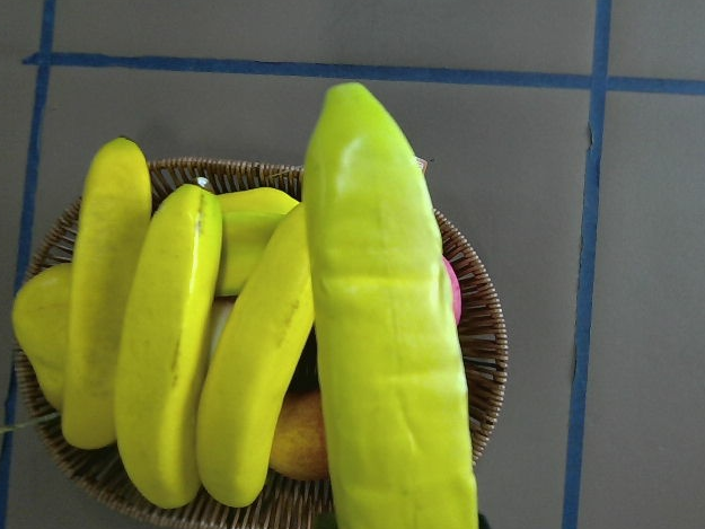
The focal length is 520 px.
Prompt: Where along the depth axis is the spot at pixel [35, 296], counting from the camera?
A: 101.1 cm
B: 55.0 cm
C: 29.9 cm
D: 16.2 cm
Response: C

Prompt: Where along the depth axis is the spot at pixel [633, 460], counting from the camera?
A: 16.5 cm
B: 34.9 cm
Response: B

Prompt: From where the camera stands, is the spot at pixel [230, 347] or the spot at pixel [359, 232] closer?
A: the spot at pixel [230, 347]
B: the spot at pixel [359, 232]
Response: B

